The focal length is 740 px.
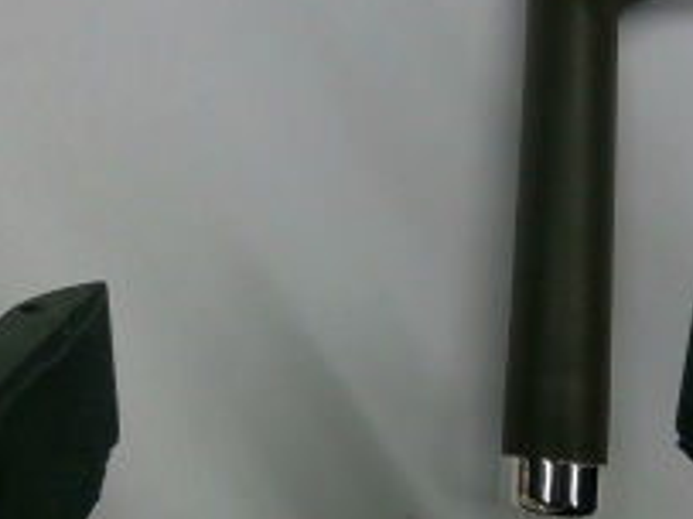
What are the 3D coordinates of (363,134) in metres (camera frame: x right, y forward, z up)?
(0.004, 0.158, 0.026)

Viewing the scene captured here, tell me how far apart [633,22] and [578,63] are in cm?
2.8

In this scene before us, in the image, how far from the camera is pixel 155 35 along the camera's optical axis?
0.16 m

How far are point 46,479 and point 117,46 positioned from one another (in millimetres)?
114

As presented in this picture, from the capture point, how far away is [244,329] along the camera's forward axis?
15.0 cm

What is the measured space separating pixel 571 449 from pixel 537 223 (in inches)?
1.65

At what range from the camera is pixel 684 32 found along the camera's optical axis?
0.16 meters

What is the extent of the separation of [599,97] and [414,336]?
59 mm

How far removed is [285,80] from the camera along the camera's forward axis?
0.527 feet

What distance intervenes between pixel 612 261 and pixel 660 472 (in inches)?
1.71

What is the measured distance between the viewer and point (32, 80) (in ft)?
0.53

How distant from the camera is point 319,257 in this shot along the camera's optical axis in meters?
0.15

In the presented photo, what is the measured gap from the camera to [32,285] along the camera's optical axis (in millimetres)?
151

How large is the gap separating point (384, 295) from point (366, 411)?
24mm

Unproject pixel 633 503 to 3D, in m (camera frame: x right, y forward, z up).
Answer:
(0.056, 0.144, -0.048)

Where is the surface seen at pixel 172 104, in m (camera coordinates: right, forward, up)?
(-0.037, 0.159, 0.033)

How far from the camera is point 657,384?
14.9cm

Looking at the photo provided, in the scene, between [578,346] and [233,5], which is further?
[233,5]

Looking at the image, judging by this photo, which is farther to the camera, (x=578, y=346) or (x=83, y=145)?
(x=83, y=145)

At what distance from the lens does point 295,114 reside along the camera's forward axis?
159 millimetres
